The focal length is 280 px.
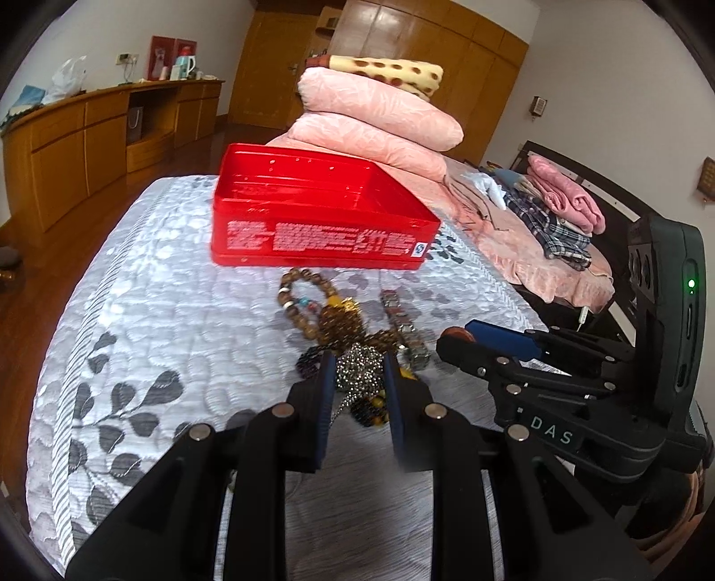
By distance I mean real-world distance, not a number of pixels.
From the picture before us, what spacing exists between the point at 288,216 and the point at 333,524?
0.229 m

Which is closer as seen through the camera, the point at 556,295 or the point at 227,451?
the point at 227,451

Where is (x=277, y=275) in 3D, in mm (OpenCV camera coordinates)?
(-77, -18, 251)

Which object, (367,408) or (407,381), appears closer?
(407,381)

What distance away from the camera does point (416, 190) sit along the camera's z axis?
34.24 inches

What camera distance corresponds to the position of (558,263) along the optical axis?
0.966 m

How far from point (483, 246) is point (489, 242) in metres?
0.030

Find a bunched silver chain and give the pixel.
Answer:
[360,373]

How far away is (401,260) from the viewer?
312 millimetres

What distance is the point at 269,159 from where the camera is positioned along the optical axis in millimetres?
377

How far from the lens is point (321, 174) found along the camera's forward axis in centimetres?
42.6

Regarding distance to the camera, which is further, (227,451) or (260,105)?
(260,105)

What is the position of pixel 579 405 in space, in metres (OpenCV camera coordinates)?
(0.089, 0.045, 0.077)

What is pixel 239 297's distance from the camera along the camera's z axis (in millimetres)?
215

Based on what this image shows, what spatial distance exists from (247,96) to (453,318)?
164.28 inches

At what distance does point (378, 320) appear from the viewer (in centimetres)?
24.7

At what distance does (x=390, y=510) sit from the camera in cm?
12.3

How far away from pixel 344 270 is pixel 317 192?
21.5 centimetres
